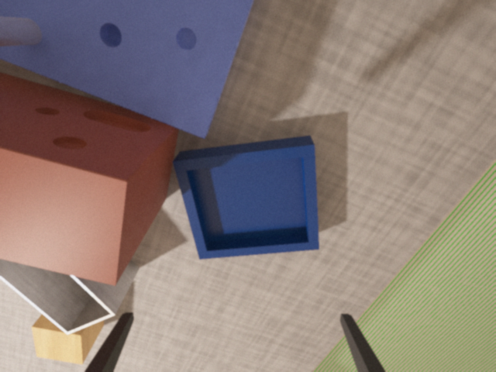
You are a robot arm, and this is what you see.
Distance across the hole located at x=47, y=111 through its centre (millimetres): 11
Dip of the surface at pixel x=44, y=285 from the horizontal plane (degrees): 90
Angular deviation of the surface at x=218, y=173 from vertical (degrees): 90
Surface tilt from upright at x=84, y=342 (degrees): 2
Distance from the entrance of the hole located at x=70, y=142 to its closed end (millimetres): 3
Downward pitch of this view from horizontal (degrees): 63
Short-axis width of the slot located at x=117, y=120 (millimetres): 19
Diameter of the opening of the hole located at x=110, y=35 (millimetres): 13
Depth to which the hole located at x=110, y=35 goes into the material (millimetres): 11
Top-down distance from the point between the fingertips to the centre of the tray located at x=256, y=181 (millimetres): 10
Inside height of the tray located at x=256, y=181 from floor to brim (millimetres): 12
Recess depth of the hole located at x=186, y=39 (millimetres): 4
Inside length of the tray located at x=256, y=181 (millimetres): 77
